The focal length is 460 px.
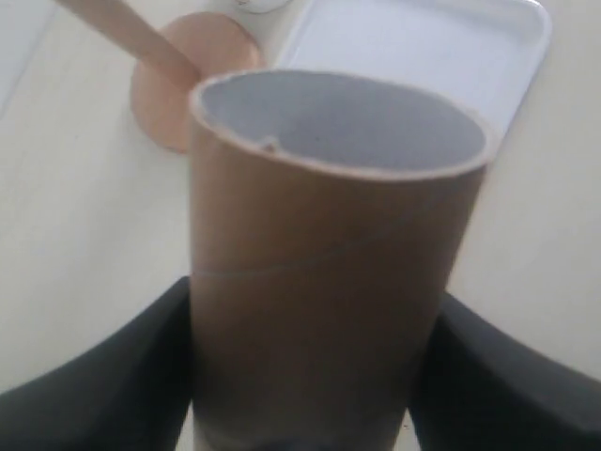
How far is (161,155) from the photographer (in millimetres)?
431

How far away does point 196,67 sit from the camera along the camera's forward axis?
15.95 inches

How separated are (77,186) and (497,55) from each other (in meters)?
0.39

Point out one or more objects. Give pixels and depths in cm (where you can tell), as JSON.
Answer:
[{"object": "empty cardboard tube", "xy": [329, 255]}, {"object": "white tray", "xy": [423, 48], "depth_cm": 37.2}, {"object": "wooden holder", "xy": [179, 85], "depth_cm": 40.0}]

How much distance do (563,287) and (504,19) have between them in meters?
0.20

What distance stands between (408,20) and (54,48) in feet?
1.21

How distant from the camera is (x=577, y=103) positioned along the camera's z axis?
0.33 meters

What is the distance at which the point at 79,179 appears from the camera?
457 mm

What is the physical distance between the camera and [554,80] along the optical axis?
337 millimetres

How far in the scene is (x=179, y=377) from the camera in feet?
0.34

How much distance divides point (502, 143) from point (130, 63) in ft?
1.15

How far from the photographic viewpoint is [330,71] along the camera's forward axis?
39.1 cm

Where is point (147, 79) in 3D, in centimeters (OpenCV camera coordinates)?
(-13.7, -11.4, 42.3)

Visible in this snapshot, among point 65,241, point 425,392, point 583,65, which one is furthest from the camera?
point 65,241

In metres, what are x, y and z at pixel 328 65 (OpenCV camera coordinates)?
(0.025, -0.118, 0.393)

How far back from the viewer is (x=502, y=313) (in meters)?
0.32

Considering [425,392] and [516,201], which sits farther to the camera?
[516,201]

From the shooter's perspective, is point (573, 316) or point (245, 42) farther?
point (245, 42)
